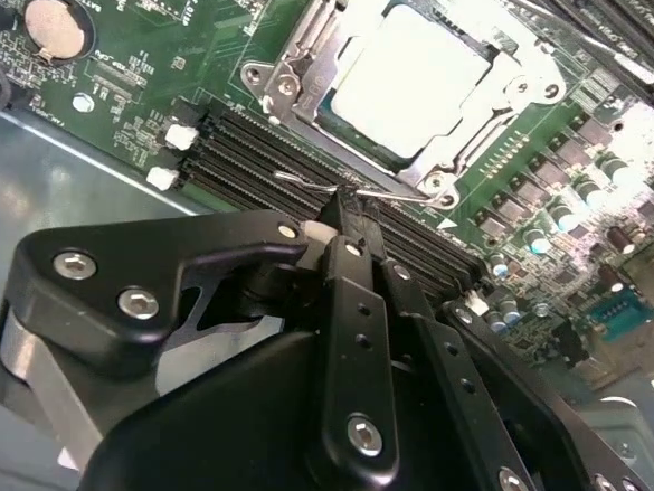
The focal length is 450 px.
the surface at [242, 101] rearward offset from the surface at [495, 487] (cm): 10.5
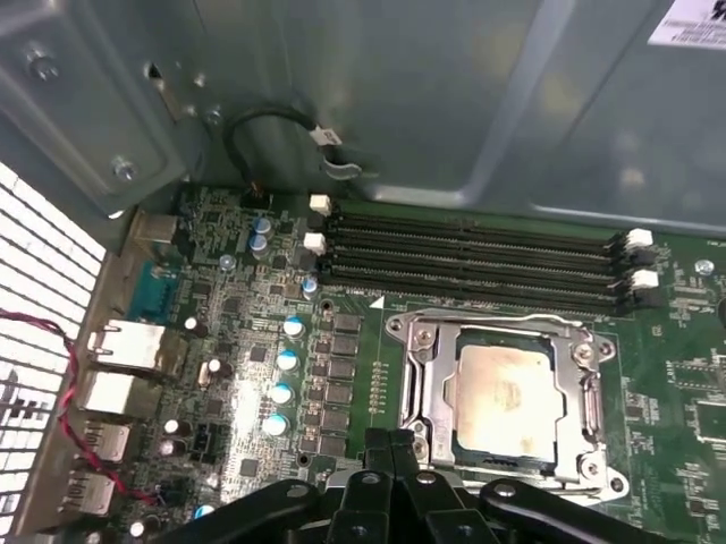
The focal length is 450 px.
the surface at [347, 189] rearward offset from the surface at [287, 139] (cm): 3.1
